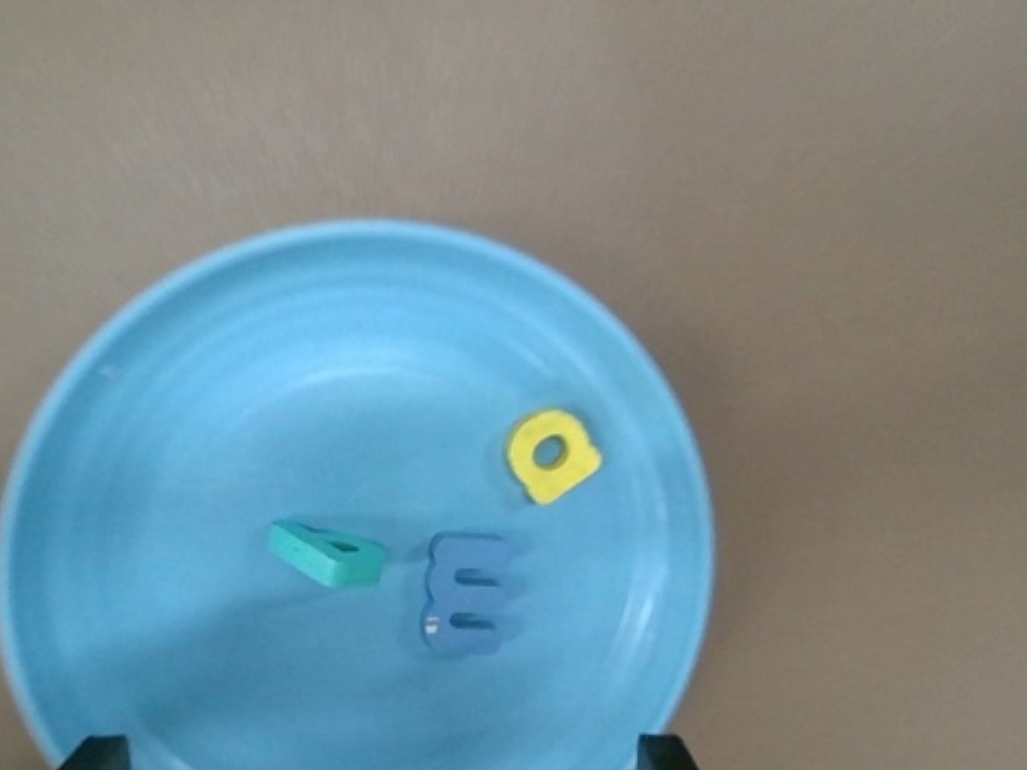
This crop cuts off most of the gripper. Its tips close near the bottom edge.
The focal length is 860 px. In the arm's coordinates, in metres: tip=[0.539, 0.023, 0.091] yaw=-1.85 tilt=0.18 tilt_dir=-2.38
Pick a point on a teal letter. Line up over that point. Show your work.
Teal letter: at (324, 552)
Going straight down, the gripper lands at: (357, 586)
Error right in the picture ≈ -0.010 m
Error up in the picture ≈ 0.016 m
Picture right, in the arm's axes = (cos(yaw), sin(yaw)) = (cos(-1.85), sin(-1.85)) = (-0.276, -0.961)
Picture up, in the arm's axes = (-sin(yaw), cos(yaw)) = (0.961, -0.276)
Move = error right × picture right + error up × picture up = -0.010 × (-0.276, -0.961) + 0.016 × (0.961, -0.276) = (0.018, 0.005) m
New position = tip + move = (0.539, 0.023) + (0.018, 0.005) = (0.557, 0.028) m
Length of the move = √(0.018² + 0.005²) = 0.019 m
Lined up to begin with (within 0.02 m)? 0.019 < 0.02, so yes
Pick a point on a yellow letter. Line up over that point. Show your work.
Yellow letter: at (550, 456)
Going straight down, the gripper lands at: (357, 586)
Error right in the picture ≈ 0.060 m
Error up in the picture ≈ 0.035 m
Picture right, in the arm's axes = (cos(yaw), sin(yaw)) = (cos(-1.85), sin(-1.85)) = (-0.276, -0.961)
Picture up, in the arm's axes = (-sin(yaw), cos(yaw)) = (0.961, -0.276)
Move = error right × picture right + error up × picture up = 0.060 × (-0.276, -0.961) + 0.035 × (0.961, -0.276) = (0.017, -0.067) m
New position = tip + move = (0.539, 0.023) + (0.017, -0.067) = (0.556, -0.044) m
Length of the move = √(0.017² + (-0.067)²) = 0.069 m
Lined up to begin with (within 0.02 m)? 0.069 ≥ 0.02, so no
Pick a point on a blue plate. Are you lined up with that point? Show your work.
Blue plate: at (125, 556)
Going straight down, the gripper lands at: (357, 586)
Error right in the picture ≈ -0.065 m
Error up in the picture ≈ 0.014 m
Picture right, in the arm's axes = (cos(yaw), sin(yaw)) = (cos(-1.85), sin(-1.85)) = (-0.276, -0.961)
Picture up, in the arm's axes = (-sin(yaw), cos(yaw)) = (0.961, -0.276)
Move = error right × picture right + error up × picture up = -0.065 × (-0.276, -0.961) + 0.014 × (0.961, -0.276) = (0.031, 0.059) m
New position = tip + move = (0.539, 0.023) + (0.031, 0.059) = (0.570, 0.082) m
Length of the move = √(0.031² + 0.059²) = 0.067 m
Lined up (within 0.02 m)? 0.067 ≥ 0.02, so no
